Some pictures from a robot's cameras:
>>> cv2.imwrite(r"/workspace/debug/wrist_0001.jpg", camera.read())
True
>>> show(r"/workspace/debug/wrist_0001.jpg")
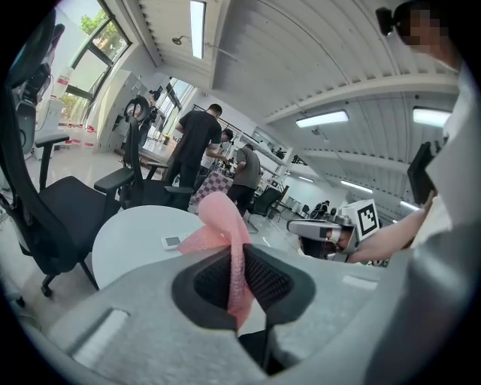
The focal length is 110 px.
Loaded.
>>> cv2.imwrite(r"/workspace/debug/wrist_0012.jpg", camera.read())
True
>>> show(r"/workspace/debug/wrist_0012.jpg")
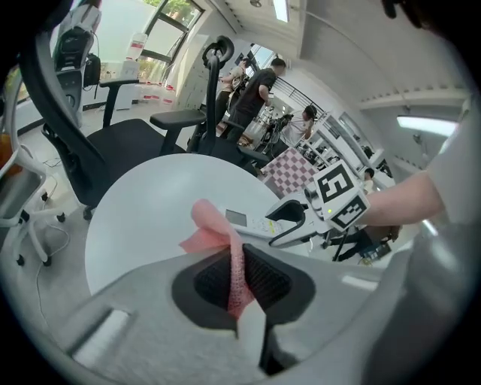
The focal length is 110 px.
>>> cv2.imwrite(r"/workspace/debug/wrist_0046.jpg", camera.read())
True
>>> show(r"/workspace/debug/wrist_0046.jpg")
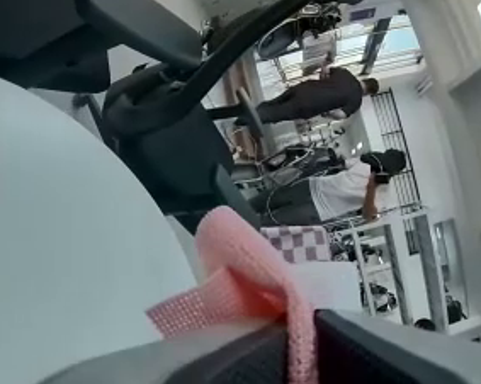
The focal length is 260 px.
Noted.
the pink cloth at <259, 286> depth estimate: 11 centimetres
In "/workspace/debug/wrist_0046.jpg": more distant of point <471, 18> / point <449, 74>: point <449, 74>
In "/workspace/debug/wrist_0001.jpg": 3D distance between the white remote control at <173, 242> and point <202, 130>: 120 centimetres
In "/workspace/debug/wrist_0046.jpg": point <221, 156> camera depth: 114 centimetres
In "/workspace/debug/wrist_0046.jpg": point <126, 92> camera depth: 69 centimetres
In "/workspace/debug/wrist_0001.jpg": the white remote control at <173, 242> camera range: 34 centimetres
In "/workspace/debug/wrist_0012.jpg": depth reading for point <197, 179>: 26 centimetres
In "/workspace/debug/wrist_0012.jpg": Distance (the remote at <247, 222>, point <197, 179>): 15 centimetres
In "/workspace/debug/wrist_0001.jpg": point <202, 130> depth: 116 centimetres
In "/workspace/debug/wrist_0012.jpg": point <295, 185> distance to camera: 149 centimetres
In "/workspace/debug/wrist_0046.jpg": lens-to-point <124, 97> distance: 68 centimetres
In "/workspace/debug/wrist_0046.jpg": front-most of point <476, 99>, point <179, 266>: point <179, 266>
